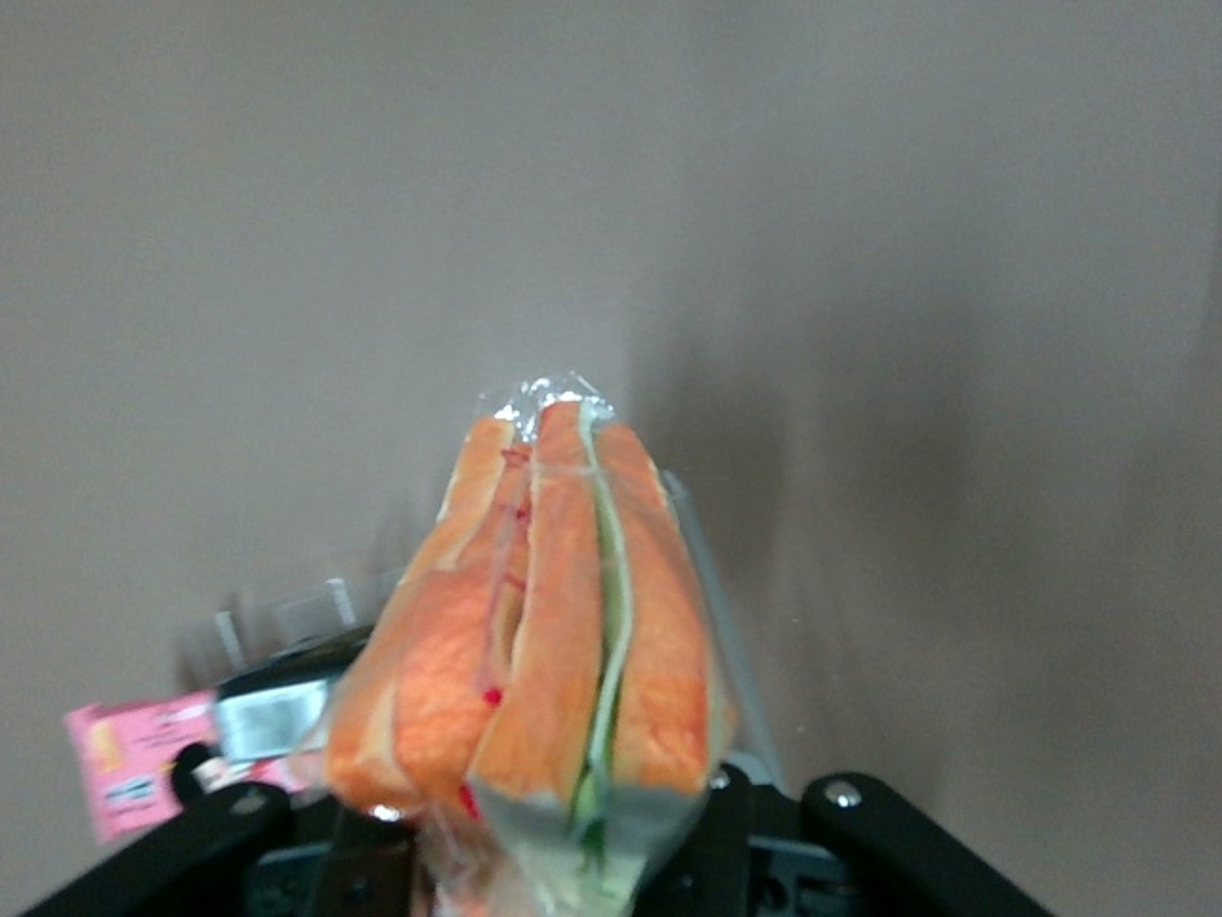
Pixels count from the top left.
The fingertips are 20.6 centimeters off the work surface.
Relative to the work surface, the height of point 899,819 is 26.8 centimeters.
